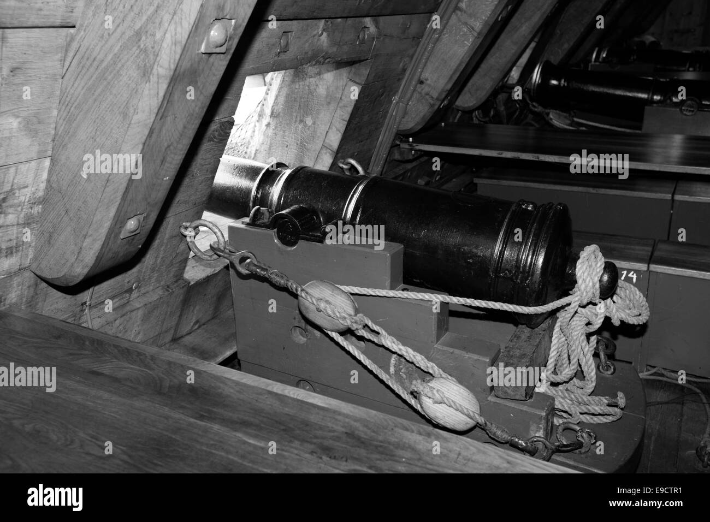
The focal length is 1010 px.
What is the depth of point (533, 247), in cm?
261.7
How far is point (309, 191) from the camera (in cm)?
293.0
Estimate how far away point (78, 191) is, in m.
2.362
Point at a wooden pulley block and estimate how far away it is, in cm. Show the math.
Location: (333, 299)
Opposite edges: (303, 287), (355, 314)
Span in the image = √((355 - 303)² + (314 - 287)²) = 59 px
Physical span ≈ 15.1 cm
Distance from the camera = focal length × physical span / span in the image = 1010 × 15.1 / 59 = 258.5 cm
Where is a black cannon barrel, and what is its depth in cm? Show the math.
Location: (426, 230)
Opposite edges: (219, 173), (613, 278)
Span in the image = √((613 - 219)² + (278 - 173)²) = 408 px
Physical span ≈ 110.3 cm
Distance from the camera = focal length × physical span / span in the image = 1010 × 110.3 / 408 = 273.0 cm
